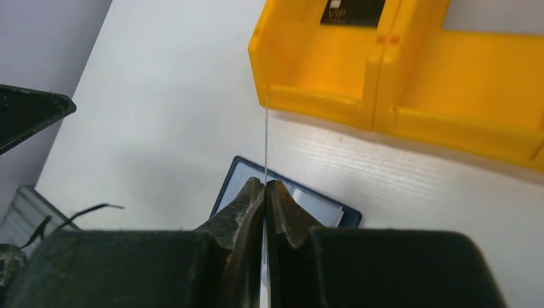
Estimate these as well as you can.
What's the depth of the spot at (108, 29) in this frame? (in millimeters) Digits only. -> 537
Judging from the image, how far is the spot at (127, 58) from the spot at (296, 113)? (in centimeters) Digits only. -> 35.5
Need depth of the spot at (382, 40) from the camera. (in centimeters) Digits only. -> 20.0
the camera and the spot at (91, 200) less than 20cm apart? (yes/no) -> no
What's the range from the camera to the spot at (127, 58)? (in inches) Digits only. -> 19.1
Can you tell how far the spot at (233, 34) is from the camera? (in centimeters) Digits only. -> 37.9
